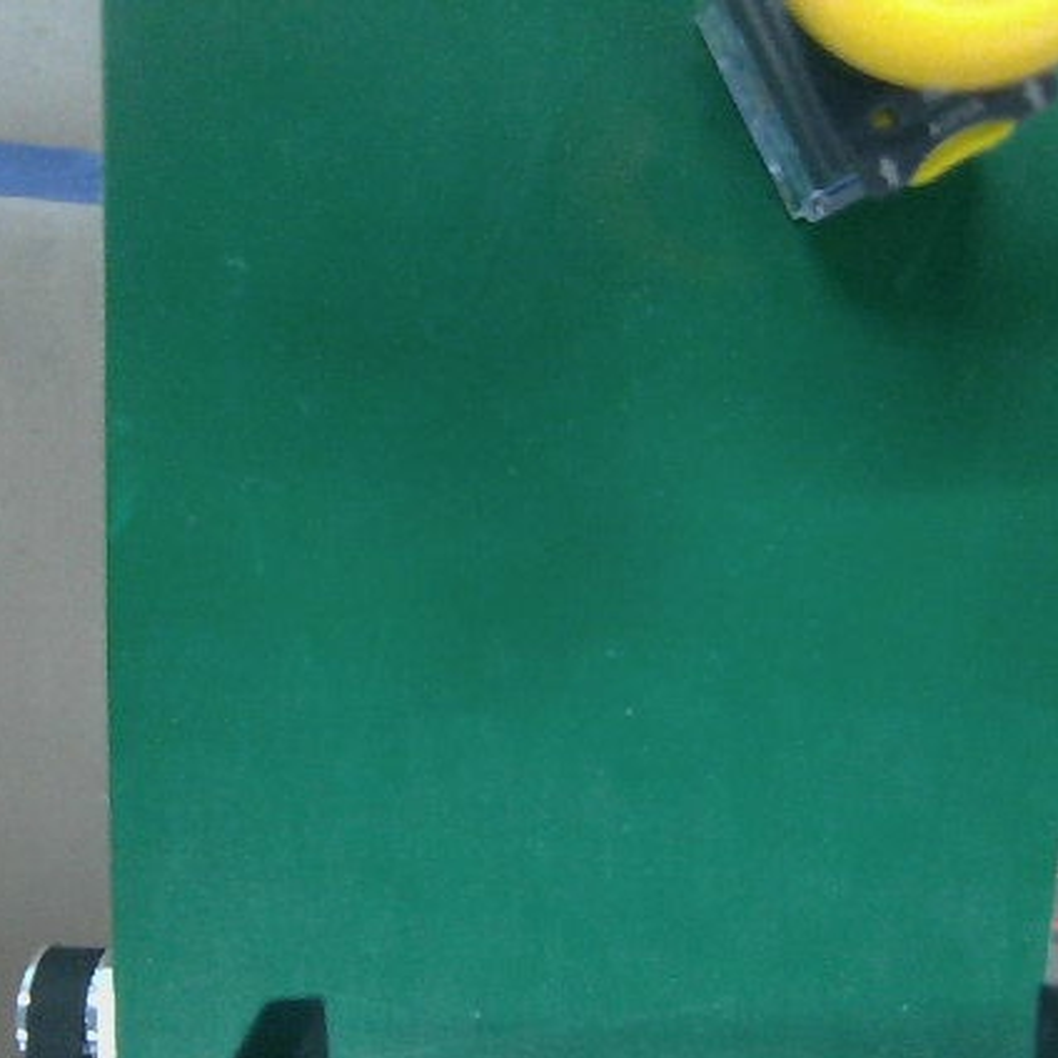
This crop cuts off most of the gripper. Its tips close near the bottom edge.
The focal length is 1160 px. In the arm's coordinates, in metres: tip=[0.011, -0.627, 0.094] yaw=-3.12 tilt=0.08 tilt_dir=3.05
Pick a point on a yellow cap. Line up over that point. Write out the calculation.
Yellow cap: at (914, 43)
Going straight down, the gripper lands at: (651, 943)
Offset right in the image ≈ 0.022 m
Offset up in the image ≈ 0.118 m
Image right, in the arm's axes = (cos(yaw), sin(yaw)) = (cos(-3.12), sin(-3.12)) = (-1.000, -0.022)
Image up, in the arm's axes = (-sin(yaw), cos(yaw)) = (0.022, -1.000)
Move = offset right × image right + offset up × image up = 0.022 × (-1.000, -0.022) + 0.118 × (0.022, -1.000) = (-0.019, -0.118) m
Target = tip + move = (0.011, -0.627) + (-0.019, -0.118) = (-0.008, -0.745) m
Distance to move = √((-0.019)² + (-0.118)²) = 0.120 m
Lined up to begin with (within 0.02 m)? 0.120 ≥ 0.02, so no
